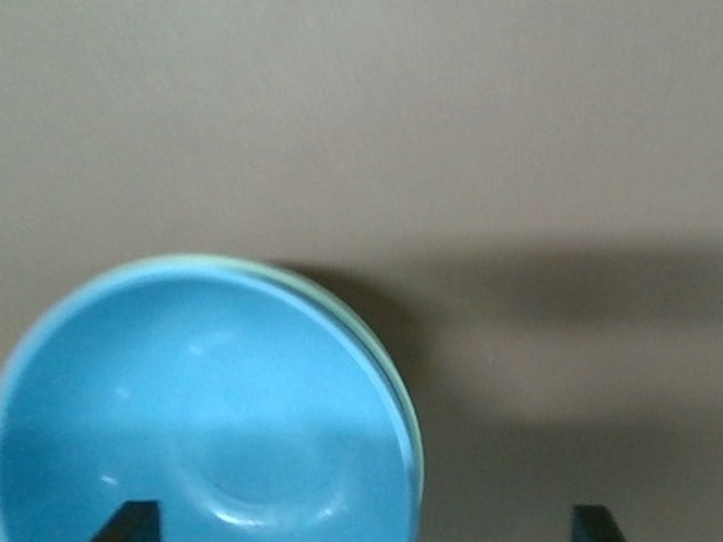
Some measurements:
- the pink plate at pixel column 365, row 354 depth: not visible
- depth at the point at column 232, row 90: 10.4 in
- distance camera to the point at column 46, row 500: 9.7 in
